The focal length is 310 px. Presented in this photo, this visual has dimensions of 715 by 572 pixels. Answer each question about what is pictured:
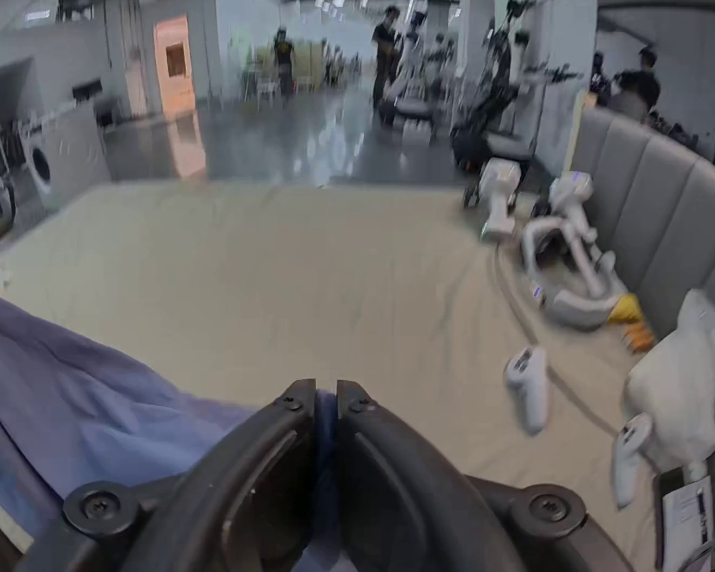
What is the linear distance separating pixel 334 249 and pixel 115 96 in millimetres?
8126

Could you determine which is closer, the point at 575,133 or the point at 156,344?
the point at 156,344

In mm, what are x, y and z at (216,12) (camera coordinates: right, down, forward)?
(-2874, -5712, 4236)

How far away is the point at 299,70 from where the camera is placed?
569.8cm

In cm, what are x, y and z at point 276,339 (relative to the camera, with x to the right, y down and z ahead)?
(-13.1, 8.9, 48.8)

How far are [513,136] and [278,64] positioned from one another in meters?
5.50

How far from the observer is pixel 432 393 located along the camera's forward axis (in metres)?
0.43

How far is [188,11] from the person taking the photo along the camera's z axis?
415.6 cm

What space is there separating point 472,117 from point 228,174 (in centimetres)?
216.3

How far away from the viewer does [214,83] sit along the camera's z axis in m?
5.29

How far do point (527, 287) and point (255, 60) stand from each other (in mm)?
7261

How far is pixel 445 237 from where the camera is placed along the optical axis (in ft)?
2.41

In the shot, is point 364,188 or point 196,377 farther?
point 364,188

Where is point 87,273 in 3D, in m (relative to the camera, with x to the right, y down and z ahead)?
(-0.666, -0.010, 0.566)

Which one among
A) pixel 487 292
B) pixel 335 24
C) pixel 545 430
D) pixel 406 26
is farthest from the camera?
pixel 335 24

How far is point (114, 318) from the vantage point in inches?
18.84

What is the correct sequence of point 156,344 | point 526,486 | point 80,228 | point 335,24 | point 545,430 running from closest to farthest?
point 526,486 < point 545,430 < point 156,344 < point 80,228 < point 335,24

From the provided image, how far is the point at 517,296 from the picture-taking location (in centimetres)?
57.9

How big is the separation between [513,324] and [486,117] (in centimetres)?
231.3

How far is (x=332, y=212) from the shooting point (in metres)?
0.81

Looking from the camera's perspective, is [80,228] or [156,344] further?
[80,228]

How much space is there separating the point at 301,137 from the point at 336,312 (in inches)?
129.71

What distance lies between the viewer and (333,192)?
36.09 inches
